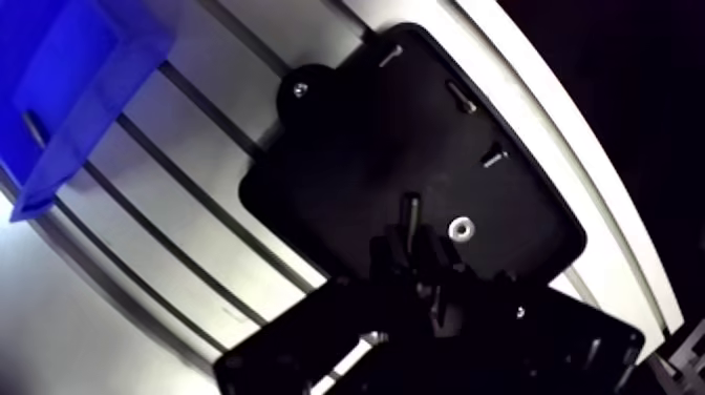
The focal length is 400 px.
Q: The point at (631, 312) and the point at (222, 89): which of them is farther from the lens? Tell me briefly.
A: The point at (631, 312), by depth.
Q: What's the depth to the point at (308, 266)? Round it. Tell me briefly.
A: 11in from the camera.
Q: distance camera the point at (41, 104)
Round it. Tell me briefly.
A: The point at (41, 104) sits about 9in away.
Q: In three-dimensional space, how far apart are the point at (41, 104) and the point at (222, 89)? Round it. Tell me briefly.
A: About 6in apart.
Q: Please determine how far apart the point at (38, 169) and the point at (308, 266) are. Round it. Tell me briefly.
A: About 7in.
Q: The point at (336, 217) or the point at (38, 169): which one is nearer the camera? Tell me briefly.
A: Looks like the point at (38, 169).
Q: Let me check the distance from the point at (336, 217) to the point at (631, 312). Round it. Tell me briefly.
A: 11in
